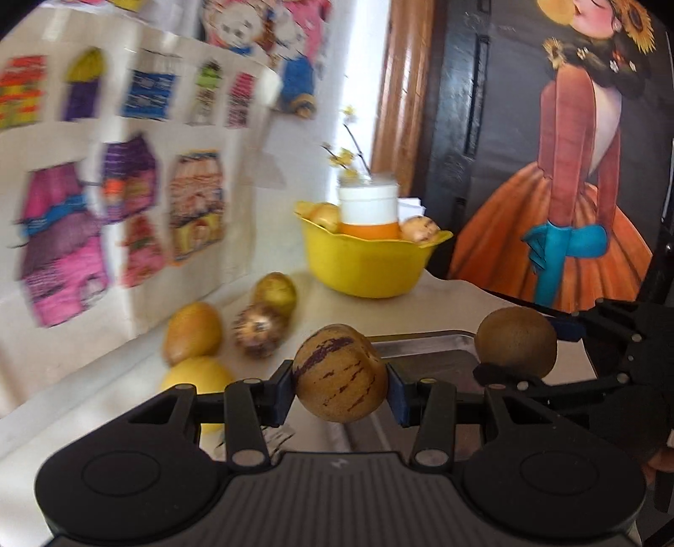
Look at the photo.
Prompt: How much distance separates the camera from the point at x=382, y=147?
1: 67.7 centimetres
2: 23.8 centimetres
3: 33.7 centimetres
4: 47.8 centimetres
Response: 4

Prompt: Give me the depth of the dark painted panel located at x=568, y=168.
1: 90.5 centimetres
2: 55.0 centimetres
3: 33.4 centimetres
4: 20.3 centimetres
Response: 2

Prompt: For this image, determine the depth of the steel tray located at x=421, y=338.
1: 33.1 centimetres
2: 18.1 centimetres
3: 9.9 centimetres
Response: 1

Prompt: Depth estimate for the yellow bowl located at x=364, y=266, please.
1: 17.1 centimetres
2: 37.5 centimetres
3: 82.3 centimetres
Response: 2

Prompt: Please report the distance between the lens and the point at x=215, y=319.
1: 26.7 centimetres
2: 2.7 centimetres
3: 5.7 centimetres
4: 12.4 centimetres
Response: 1

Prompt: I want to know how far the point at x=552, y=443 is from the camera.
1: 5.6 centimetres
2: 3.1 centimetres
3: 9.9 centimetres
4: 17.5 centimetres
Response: 1

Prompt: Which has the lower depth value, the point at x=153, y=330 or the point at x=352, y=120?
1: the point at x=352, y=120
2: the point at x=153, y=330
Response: 2

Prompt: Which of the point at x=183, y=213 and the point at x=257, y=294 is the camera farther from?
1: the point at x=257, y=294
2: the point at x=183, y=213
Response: 1

